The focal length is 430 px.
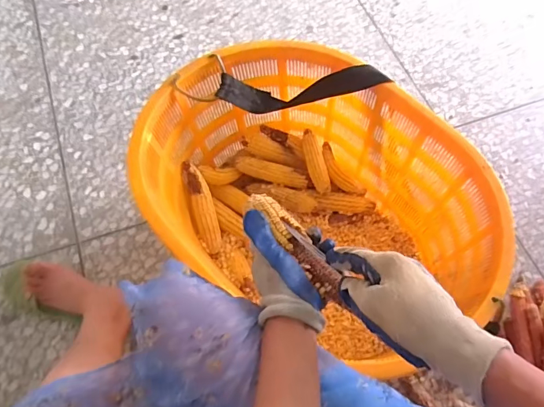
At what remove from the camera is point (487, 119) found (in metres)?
1.14

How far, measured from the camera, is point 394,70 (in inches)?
49.03

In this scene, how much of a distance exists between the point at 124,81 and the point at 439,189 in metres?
0.91

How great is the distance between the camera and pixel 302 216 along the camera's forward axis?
0.94 metres

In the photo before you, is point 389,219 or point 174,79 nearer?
point 174,79

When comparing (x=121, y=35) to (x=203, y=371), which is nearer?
(x=203, y=371)

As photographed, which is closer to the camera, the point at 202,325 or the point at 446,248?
the point at 202,325

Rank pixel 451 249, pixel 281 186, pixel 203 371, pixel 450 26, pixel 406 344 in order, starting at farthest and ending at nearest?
pixel 450 26, pixel 281 186, pixel 451 249, pixel 203 371, pixel 406 344

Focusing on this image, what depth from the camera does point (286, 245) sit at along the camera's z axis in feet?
1.54

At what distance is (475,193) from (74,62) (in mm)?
1146

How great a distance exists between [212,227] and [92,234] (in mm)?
318

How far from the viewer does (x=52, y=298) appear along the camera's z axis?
89.2 centimetres

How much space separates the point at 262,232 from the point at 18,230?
80.4cm

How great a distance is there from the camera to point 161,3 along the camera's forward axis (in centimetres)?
144.5

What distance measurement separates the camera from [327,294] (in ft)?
1.45

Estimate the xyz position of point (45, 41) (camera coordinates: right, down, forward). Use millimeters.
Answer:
(-637, -461, 1353)

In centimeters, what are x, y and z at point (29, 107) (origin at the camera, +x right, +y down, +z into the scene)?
(-62.4, -24.8, 123.4)

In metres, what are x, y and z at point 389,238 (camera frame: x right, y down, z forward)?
(0.264, 0.079, 0.934)

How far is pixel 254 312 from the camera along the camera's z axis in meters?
0.44

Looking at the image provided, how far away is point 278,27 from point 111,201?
73.3cm

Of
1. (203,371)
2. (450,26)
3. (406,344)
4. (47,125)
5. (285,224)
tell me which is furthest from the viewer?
(450,26)

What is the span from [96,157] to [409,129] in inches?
30.34

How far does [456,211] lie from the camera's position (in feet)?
2.47
